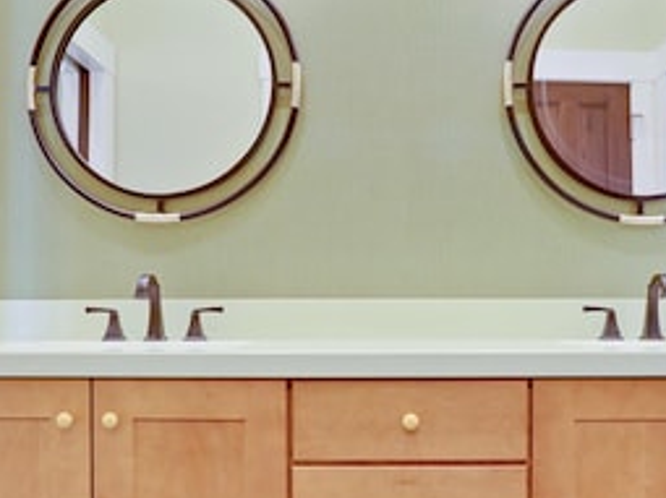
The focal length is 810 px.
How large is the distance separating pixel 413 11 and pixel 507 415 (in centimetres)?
109

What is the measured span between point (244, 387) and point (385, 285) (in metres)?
0.62

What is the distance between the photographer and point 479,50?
2060mm

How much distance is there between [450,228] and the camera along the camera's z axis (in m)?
2.02

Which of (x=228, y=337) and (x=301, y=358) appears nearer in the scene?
(x=301, y=358)

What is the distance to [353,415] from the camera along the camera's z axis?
1.48m

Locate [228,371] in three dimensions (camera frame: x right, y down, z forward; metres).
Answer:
(-0.19, 0.23, 1.49)

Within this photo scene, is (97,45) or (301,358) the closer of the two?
(301,358)

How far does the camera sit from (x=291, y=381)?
149 centimetres

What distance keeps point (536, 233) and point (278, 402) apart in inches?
34.3

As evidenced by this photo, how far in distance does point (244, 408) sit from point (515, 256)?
0.85m

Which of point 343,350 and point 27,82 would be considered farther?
point 27,82

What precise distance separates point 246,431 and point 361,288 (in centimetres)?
62

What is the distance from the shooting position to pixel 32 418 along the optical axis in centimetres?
151

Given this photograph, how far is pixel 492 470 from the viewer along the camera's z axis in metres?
1.45

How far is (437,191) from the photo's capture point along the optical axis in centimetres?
203

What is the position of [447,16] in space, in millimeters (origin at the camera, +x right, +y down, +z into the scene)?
(290, -568, 2070)

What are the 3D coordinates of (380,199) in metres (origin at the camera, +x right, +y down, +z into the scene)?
(0.12, -0.12, 2.03)

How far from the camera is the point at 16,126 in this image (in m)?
2.11

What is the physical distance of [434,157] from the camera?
2.04 metres

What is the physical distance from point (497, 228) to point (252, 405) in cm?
84
